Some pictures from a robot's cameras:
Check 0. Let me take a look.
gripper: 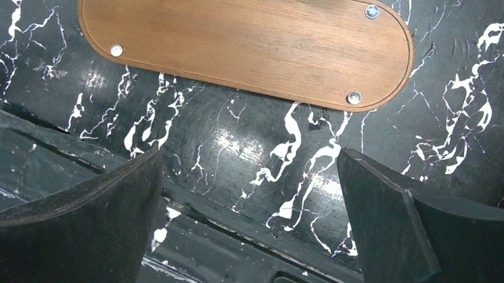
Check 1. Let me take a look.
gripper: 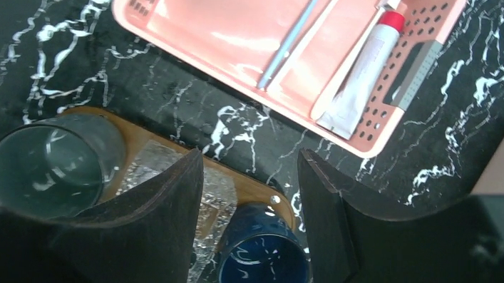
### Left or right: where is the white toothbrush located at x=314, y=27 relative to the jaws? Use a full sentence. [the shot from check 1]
Relative to my fingers, the white toothbrush located at x=314, y=27 is on my right.

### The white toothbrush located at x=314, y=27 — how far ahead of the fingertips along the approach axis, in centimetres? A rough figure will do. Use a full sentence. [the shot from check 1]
Only counting the approach direction, the white toothbrush located at x=314, y=27 is forward of the fingertip plane by 24 centimeters.

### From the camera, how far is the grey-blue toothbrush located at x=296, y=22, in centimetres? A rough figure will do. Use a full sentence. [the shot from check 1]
From the lens, the grey-blue toothbrush located at x=296, y=22 is about 37 centimeters away.

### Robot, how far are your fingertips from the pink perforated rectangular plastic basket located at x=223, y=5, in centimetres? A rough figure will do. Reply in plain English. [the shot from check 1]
Distance from the fingertips to the pink perforated rectangular plastic basket located at x=223, y=5: 25 centimeters.

